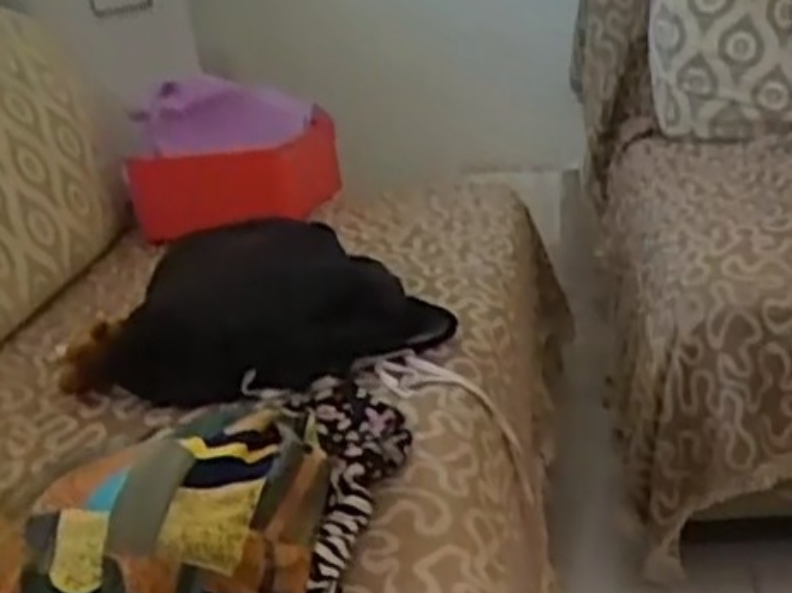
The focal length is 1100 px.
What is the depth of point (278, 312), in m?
0.97
